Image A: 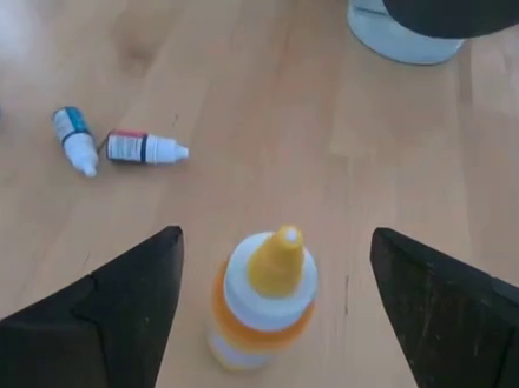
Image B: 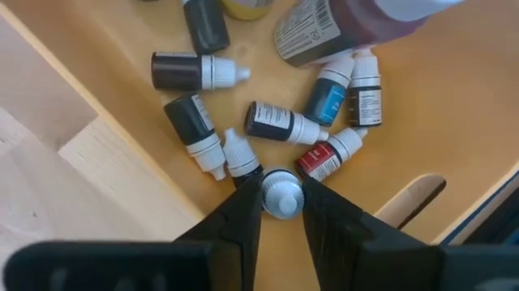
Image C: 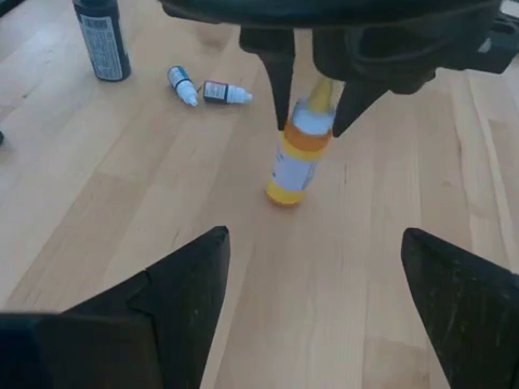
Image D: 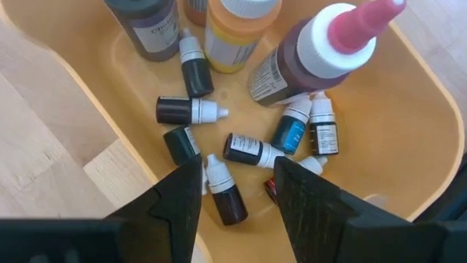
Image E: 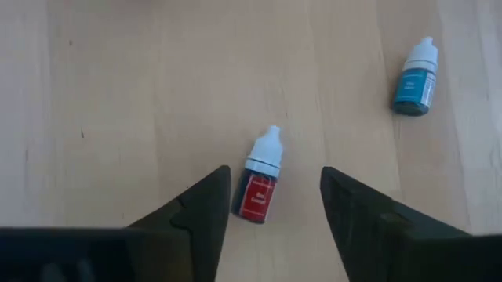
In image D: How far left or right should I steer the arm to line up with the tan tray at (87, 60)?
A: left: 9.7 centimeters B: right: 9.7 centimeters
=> A: left: 9.7 centimeters
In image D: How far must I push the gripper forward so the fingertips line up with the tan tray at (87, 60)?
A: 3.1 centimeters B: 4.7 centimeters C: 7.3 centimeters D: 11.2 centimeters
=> C: 7.3 centimeters
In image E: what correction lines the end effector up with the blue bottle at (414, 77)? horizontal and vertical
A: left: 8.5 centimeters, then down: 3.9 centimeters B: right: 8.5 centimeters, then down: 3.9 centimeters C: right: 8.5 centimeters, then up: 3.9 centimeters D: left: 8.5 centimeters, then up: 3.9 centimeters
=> C: right: 8.5 centimeters, then up: 3.9 centimeters
